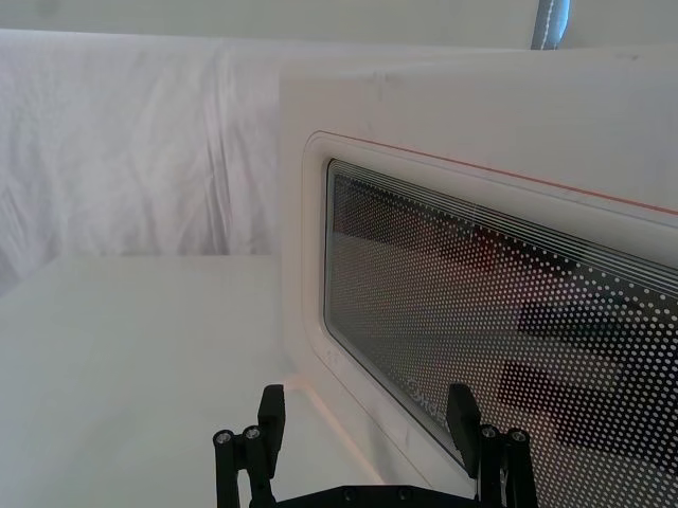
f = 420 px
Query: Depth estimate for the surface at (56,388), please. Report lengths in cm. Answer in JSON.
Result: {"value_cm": 35.4}
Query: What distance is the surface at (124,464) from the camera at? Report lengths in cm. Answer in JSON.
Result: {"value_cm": 28.7}
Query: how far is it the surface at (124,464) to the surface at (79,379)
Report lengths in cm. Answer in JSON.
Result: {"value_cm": 11.7}
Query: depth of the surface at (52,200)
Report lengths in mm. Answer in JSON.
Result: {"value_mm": 635}
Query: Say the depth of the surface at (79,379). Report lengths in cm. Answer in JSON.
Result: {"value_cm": 36.4}
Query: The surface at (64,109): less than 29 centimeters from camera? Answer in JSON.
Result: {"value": false}
